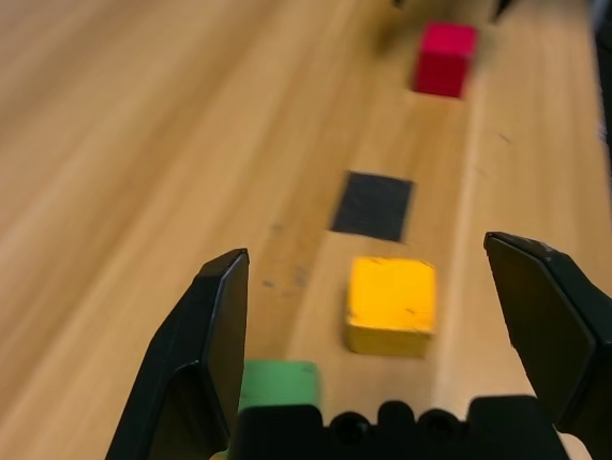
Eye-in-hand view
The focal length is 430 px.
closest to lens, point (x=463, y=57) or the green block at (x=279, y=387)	the green block at (x=279, y=387)
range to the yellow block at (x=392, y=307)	20.4cm
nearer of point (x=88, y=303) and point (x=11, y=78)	point (x=88, y=303)
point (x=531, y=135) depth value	31.0cm
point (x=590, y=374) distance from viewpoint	7.5cm
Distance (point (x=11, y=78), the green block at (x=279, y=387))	42.7cm
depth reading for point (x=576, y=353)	7.7cm
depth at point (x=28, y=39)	46.7cm
